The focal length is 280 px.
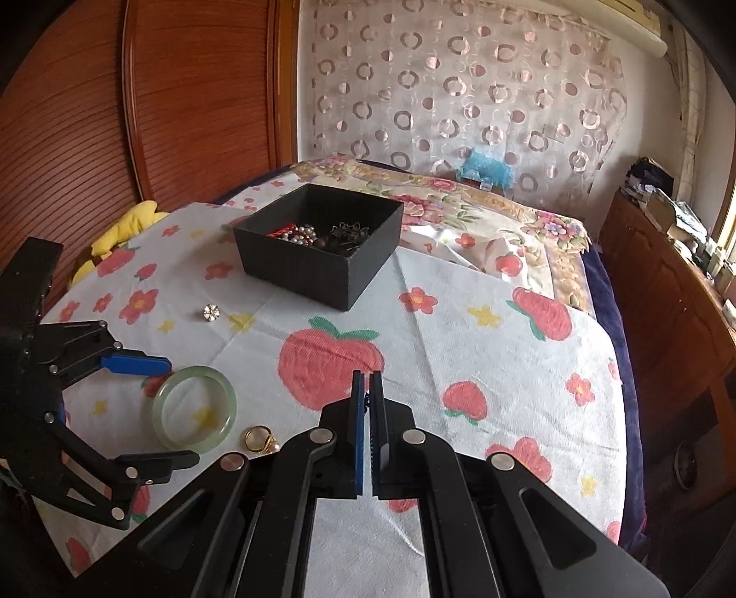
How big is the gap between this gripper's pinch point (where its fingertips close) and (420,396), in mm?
74

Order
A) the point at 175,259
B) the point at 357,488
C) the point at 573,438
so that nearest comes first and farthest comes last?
the point at 357,488 → the point at 573,438 → the point at 175,259

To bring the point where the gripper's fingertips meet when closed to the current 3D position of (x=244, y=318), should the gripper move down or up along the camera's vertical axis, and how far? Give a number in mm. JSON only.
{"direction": "up", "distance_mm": 29}

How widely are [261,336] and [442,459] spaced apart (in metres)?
0.187

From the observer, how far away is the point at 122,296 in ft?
0.804

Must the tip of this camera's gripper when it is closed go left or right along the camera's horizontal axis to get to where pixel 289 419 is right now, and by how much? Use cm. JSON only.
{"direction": "left", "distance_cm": 5.2}

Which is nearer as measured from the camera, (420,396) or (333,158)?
(420,396)

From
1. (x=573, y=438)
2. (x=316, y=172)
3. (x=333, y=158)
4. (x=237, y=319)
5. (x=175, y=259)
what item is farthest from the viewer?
(x=333, y=158)

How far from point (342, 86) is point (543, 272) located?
73.98 inches

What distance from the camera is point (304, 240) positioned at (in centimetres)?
29.5

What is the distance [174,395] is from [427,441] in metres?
0.192

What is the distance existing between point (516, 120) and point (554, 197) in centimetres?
58.6

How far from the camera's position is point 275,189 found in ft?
3.242

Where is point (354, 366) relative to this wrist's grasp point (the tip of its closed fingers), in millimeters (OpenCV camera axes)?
(-10, 5, 76)

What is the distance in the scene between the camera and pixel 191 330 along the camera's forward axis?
0.718 ft

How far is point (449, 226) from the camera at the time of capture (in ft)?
3.101

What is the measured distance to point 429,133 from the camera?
1.657 metres

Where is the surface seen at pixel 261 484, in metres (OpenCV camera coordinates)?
(-0.030, 0.049, 0.065)

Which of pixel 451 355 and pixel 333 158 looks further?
pixel 333 158

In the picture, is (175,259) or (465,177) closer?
(175,259)

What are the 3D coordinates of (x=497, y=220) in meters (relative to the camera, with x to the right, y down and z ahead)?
(0.526, -0.362, 1.018)

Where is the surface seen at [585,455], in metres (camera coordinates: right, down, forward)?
(0.168, 0.111, 0.147)

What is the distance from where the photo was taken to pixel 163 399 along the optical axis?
16.7cm

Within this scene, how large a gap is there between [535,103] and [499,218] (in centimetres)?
110.0

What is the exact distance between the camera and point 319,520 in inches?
4.99

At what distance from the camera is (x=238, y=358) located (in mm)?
204

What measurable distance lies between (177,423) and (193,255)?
22.5 centimetres
